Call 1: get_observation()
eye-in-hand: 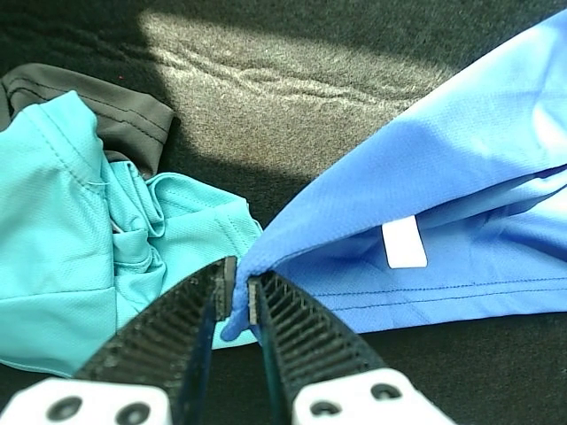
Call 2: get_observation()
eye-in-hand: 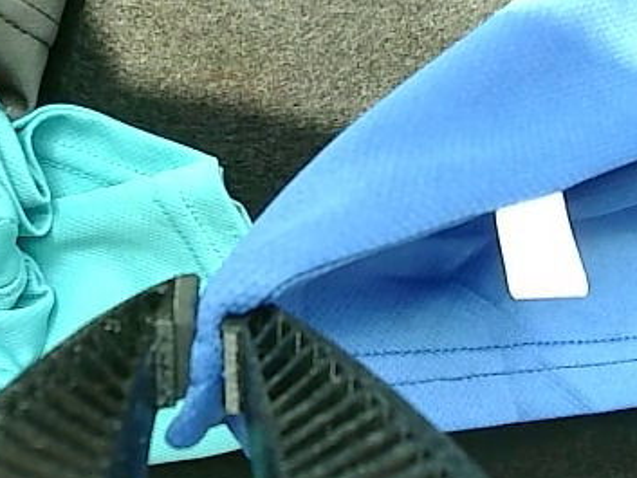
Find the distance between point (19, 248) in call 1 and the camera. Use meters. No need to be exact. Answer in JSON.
{"result_m": 0.19}
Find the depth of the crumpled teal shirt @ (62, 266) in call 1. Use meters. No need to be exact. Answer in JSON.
{"result_m": 0.20}
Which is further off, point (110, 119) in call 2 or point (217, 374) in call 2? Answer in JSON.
{"result": "point (110, 119) in call 2"}
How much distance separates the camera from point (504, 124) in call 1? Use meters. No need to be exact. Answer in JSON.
{"result_m": 0.18}
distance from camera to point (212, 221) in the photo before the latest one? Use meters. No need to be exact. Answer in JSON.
{"result_m": 0.22}
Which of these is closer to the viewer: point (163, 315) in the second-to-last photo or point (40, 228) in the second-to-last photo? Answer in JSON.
{"result": "point (163, 315) in the second-to-last photo"}
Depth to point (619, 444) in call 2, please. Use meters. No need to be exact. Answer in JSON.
{"result_m": 0.25}
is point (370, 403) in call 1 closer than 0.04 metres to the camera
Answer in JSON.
{"result": false}
